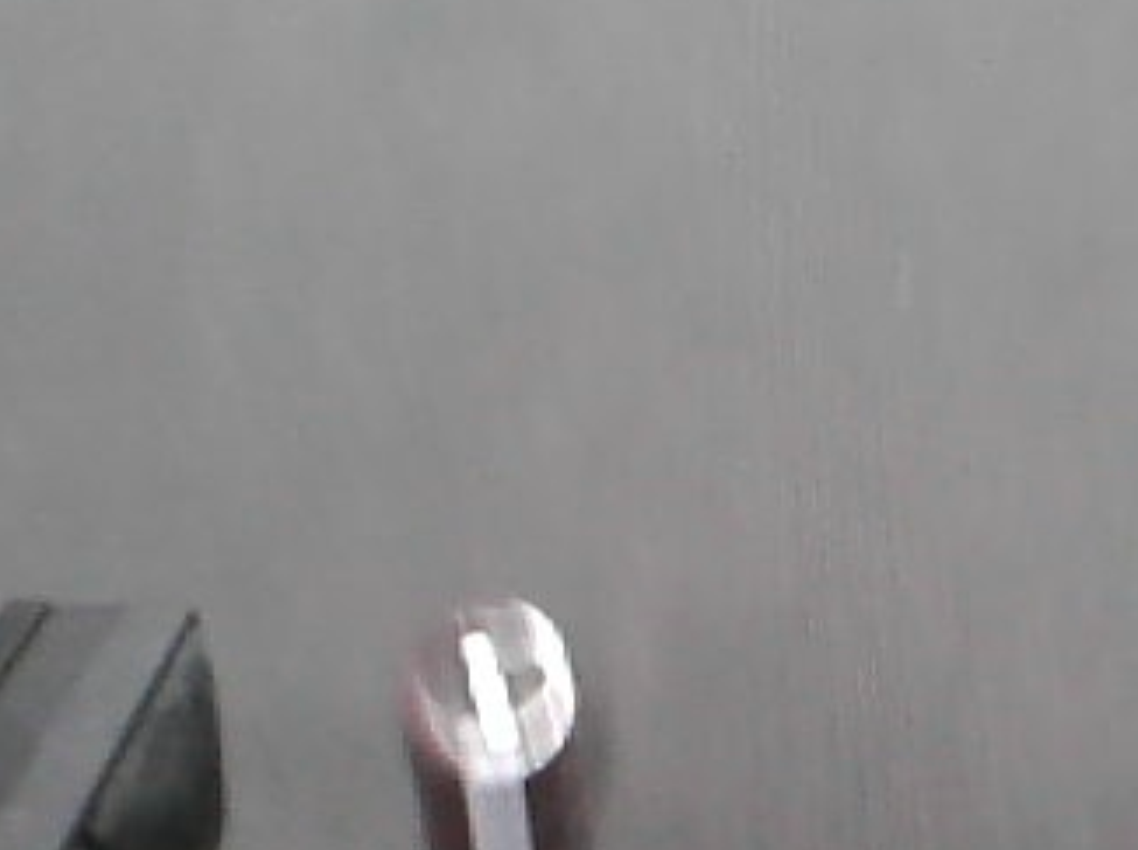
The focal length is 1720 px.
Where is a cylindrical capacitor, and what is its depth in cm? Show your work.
Position in the image: (488, 687)
Opposite edges: (411, 757), (572, 757)
Apparent size = 572 - 411 = 161 px
Physical size ≈ 2.7 cm
Distance = focal length * physical size / apparent size = 1720 * 2.7 / 161 = 28.8 cm
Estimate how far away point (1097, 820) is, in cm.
32.4
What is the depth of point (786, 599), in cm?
35.8
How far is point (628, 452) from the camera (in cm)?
38.7
